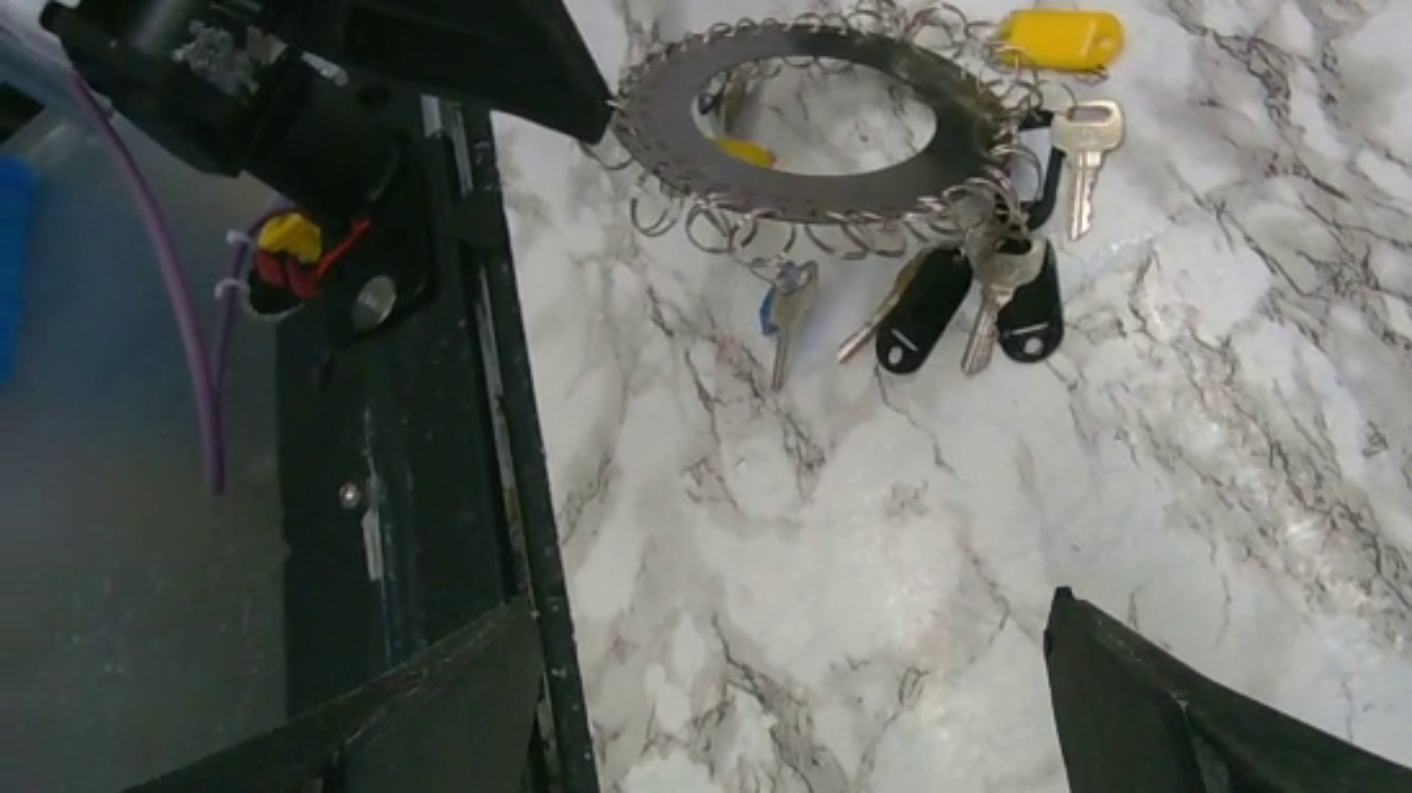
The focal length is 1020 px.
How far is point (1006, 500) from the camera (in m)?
0.324
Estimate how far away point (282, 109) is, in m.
0.466
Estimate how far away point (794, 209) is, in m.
0.312
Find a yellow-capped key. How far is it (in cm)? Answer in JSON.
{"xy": [1078, 42], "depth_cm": 36.1}
